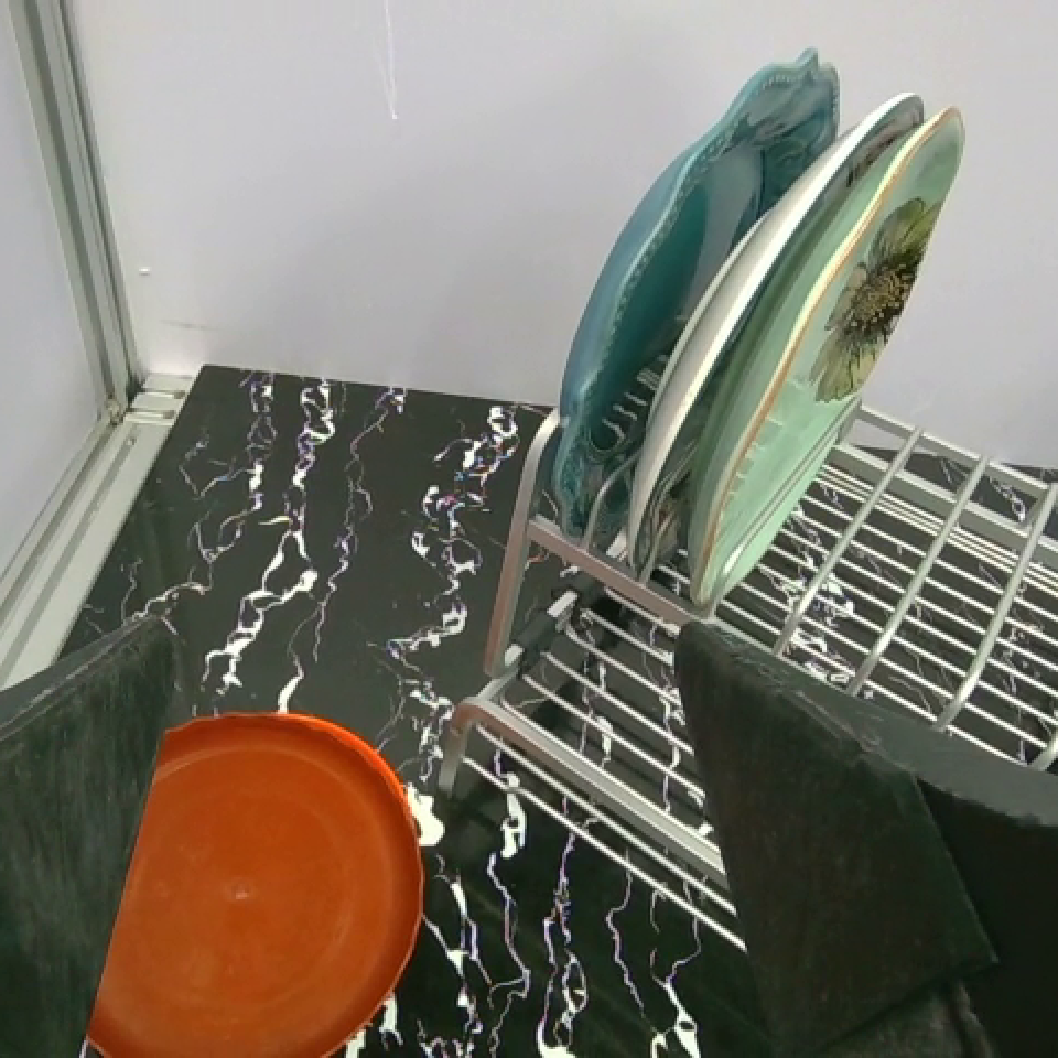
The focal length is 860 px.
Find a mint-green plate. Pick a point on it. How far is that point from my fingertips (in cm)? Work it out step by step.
Where the fingertips would meet: pixel (430, 649), depth ≈ 14.9 cm
Mint-green plate: pixel (794, 340), depth ≈ 24.8 cm
Forward = object depth - fingertip depth = 24.8 - 14.9 = 9.9 cm
Right of the fingertips ≈ 10.4 cm
Down from the fingertips ≈ -7.6 cm
Distance = √(forward² + right² + down²) = √(9.9² + 10.4² + (-7.6)²) = 16.2 cm
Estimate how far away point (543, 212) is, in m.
0.646
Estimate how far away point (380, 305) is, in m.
0.716
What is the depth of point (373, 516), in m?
0.651
